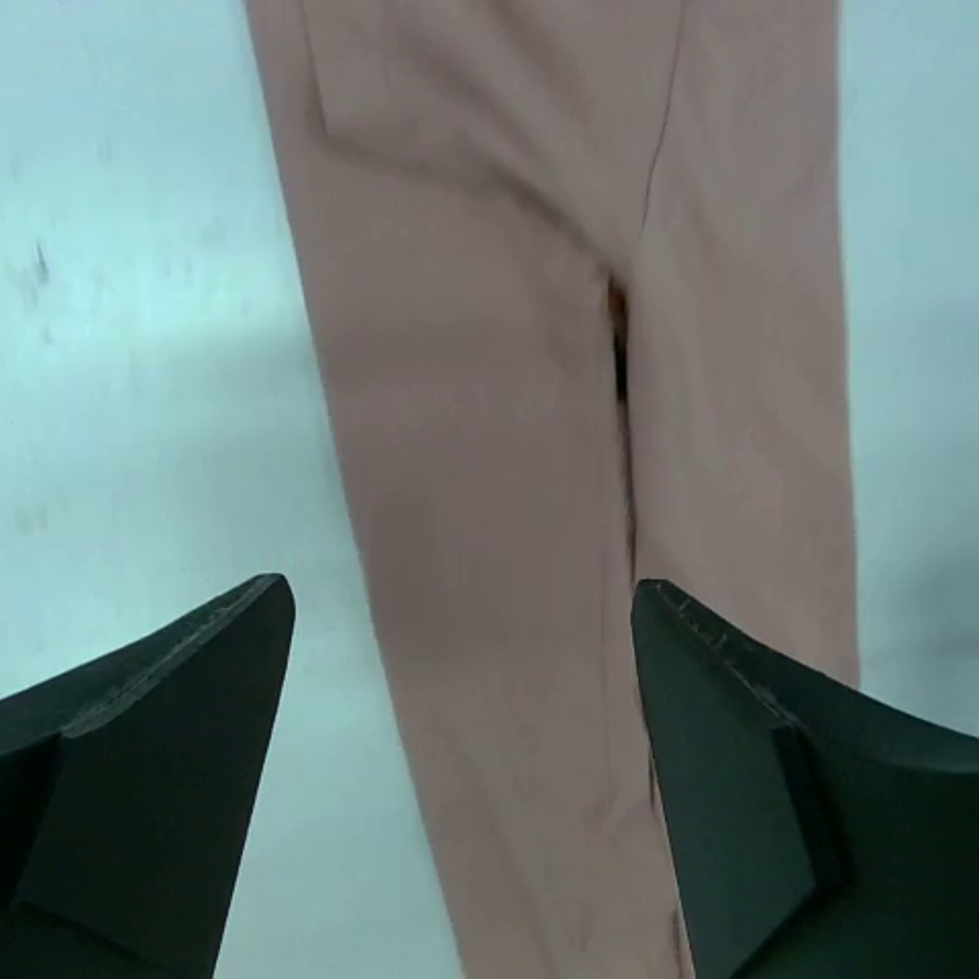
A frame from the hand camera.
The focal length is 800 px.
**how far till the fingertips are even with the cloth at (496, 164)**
8.6in.

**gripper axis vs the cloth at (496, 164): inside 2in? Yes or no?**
Yes.

